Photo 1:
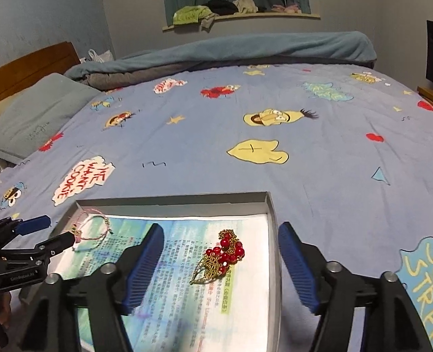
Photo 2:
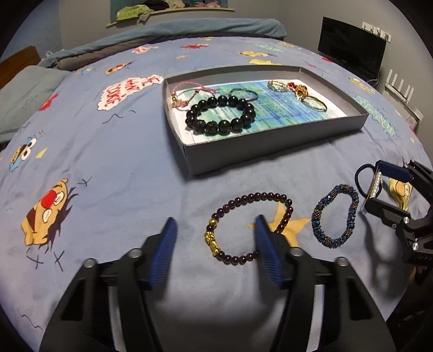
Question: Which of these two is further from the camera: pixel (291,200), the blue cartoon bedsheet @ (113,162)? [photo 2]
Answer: The blue cartoon bedsheet @ (113,162).

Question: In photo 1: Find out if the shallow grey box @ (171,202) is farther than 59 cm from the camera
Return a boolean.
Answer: False

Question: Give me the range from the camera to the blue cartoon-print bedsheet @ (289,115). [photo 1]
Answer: 41.4 cm.

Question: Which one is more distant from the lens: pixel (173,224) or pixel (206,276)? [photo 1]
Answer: Pixel (173,224).

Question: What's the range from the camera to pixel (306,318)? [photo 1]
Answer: 13.0 cm.

